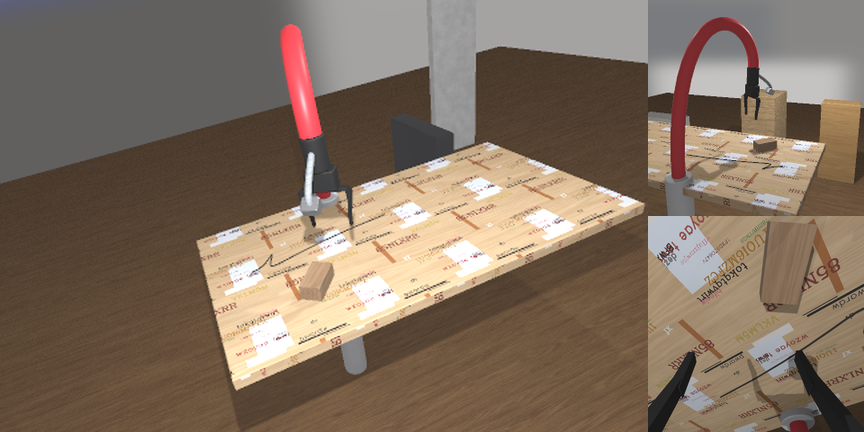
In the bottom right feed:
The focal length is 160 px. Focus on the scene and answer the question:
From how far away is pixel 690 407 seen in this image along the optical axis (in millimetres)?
415

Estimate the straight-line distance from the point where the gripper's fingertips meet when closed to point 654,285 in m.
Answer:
0.204

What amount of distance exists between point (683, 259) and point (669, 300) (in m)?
0.073

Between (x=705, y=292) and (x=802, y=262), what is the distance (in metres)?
0.148

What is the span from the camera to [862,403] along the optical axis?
1.780 m

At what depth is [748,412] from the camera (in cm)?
43.0

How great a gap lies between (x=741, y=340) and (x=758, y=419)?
291mm

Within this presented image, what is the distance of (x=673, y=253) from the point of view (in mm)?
212

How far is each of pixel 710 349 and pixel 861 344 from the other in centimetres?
29.2

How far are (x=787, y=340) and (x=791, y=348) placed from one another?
21mm

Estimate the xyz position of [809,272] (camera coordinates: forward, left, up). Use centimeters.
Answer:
(23.5, -7.8, 7.5)

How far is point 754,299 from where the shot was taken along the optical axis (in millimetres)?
254

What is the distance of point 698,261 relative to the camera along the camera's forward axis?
219 mm

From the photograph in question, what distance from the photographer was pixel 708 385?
367 millimetres

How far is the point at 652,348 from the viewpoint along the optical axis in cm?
30.1

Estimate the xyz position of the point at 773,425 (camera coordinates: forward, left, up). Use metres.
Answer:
(0.468, -0.052, -0.300)

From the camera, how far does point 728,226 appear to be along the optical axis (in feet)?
0.652

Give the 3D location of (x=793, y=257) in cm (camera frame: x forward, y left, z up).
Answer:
(18.7, -4.3, 7.8)

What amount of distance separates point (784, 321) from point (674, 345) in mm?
217
